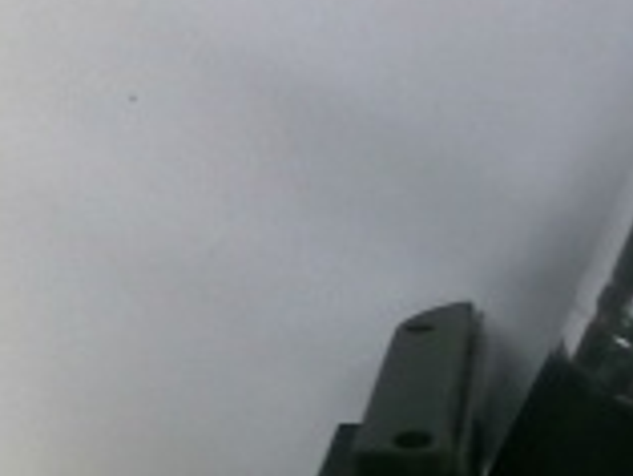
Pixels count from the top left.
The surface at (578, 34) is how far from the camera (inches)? 3.9 inches
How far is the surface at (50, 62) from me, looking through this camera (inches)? 4.6 inches
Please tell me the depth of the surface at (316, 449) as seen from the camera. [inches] 4.3 inches
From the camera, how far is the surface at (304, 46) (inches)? 4.3 inches
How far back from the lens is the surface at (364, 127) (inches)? 4.2 inches
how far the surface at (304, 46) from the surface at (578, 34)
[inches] 1.3 inches
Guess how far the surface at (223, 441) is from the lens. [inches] 4.5 inches
